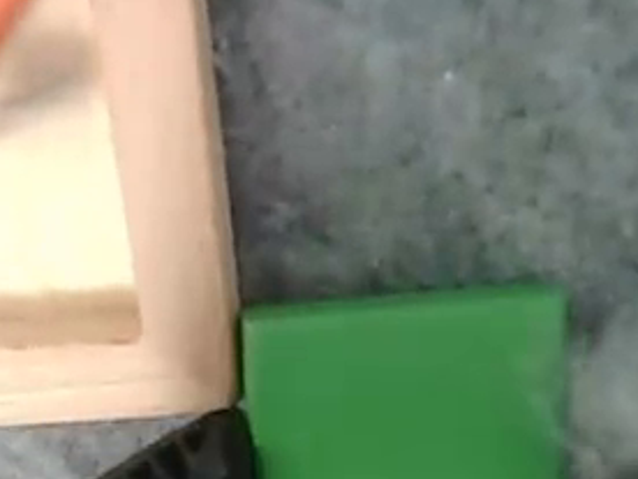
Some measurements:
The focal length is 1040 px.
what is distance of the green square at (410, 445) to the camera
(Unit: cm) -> Approx. 11.8 centimeters.
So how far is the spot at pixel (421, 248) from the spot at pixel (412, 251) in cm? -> Approx. 0.1 centimeters.
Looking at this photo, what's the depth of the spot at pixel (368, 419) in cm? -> Approx. 11.6 centimeters.
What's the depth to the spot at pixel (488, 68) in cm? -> Approx. 11.2 centimeters.
